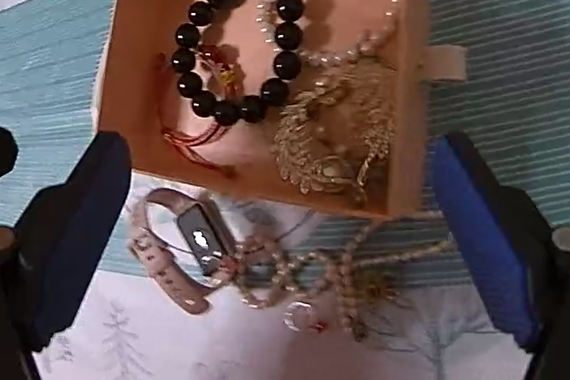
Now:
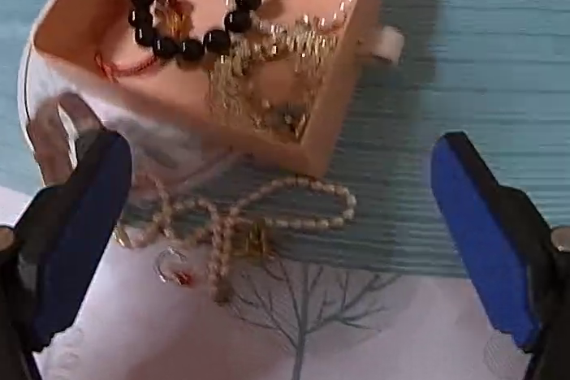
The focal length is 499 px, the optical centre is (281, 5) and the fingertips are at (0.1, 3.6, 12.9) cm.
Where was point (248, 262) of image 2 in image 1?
[373, 299]
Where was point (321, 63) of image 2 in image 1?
[386, 90]
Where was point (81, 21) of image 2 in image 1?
[135, 97]
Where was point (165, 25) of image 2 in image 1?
[216, 82]
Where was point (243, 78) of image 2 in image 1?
[312, 122]
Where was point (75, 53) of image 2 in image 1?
[142, 131]
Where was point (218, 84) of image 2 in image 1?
[284, 145]
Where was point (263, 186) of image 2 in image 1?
[365, 226]
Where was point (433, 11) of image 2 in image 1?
out of view
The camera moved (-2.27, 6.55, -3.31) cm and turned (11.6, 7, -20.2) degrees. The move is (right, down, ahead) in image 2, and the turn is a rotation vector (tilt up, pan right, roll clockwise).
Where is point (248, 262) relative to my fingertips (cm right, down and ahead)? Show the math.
In image 1: (373, 299)
Lens distortion: too large to triangulate
Depth by eye ≈ 21.2 cm
Right of the camera ≈ -1.6 cm
Down from the camera ≈ 12.1 cm
Offset = (right, down, depth) - fingertips = (-1.6, 12.1, 21.2) - (0.1, 3.6, 12.9) = (-1.7, 8.5, 8.3) cm
Between the fingers? no
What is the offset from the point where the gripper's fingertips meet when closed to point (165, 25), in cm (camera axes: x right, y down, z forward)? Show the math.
In image 1: (216, 82)
Lens distortion: small
Without the rotation = (216, 82) rotated by (-11.6, -7, 20.2) degrees = (106, 151)
Parallax in y = 151 - 25 = 126 px
Pixels from centre = 151 - 5 = 146 px
Depth = (focal length · move down - pixels from centre · move ahead) / parallax = (499 · 6.55 - 146 · (-3.31)) / 126 = (3268.45 - (-483.26)) / 126 = 3751.71 / 126 = 29.8 cm
Right of the camera ≈ -7.1 cm
Down from the camera ≈ 1.2 cm
Offset = (right, down, depth) - fingertips = (-7.1, 1.2, 29.8) - (0.1, 3.6, 12.9) = (-7.2, -2.4, 16.9) cm
Between the fingers? no
